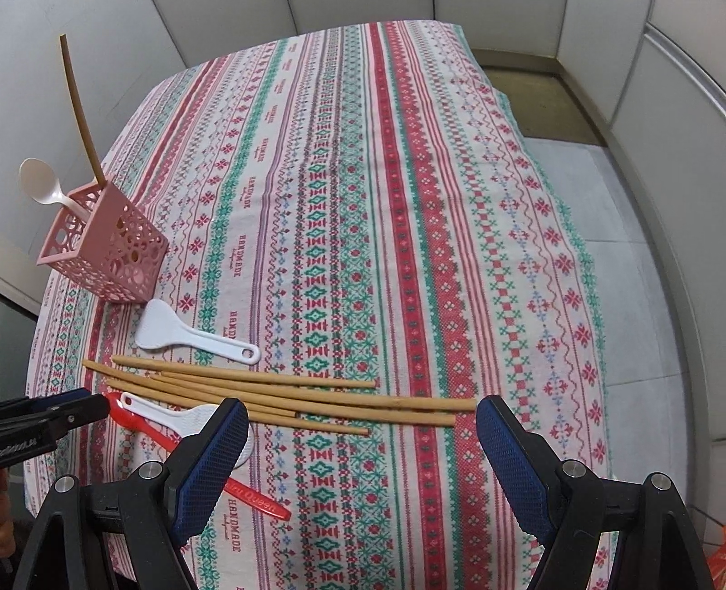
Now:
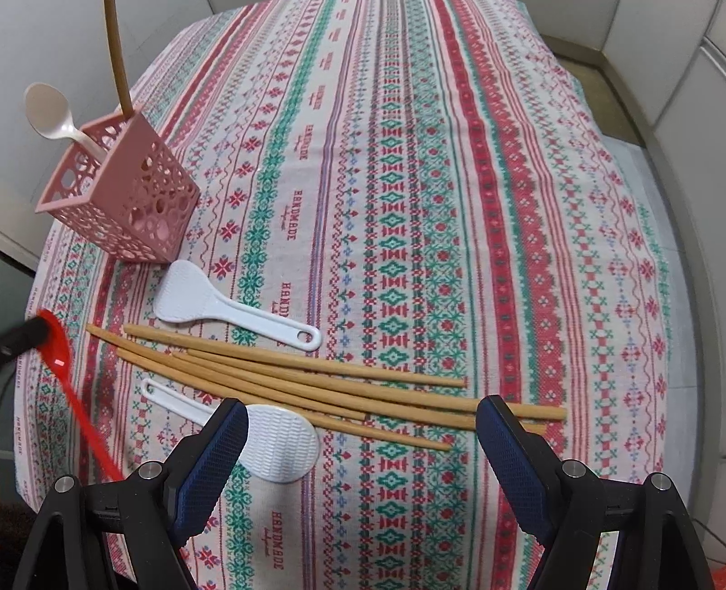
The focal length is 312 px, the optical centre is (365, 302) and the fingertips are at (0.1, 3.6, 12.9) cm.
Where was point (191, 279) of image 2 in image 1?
[162, 314]
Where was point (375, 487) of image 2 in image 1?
[307, 474]
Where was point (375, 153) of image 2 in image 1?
[303, 196]
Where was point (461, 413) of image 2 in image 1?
[376, 408]
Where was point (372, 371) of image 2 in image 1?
[300, 379]
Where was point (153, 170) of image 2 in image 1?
[127, 227]
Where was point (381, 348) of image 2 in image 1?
[307, 358]
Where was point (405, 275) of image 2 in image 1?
[325, 296]
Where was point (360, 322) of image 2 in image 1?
[290, 338]
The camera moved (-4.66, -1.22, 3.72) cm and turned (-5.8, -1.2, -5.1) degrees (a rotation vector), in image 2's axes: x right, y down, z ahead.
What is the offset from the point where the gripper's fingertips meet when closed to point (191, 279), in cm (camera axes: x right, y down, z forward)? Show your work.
Match in image 1: (162, 314)
Lens distortion: too large to triangulate
Depth by eye: about 18.8 cm
Right of the camera: about -11.9 cm
Down from the camera: about -1.5 cm
Offset = (right, down, depth) - fingertips = (-11.9, -1.5, 18.8) - (0.1, 3.6, 12.9) = (-12.0, -5.1, 5.9) cm
If I closed now, would that point be between the fingertips? no
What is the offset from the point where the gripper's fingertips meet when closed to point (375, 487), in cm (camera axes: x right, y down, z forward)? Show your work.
Match in image 1: (307, 474)
Lens distortion: too large to triangulate
Depth by eye: about 14.6 cm
Right of the camera: about 0.5 cm
Down from the camera: about 9.9 cm
Offset = (right, down, depth) - fingertips = (0.5, 9.9, 14.6) - (0.1, 3.6, 12.9) = (0.4, 6.3, 1.7) cm
If I closed now, would that point be between the fingertips? no
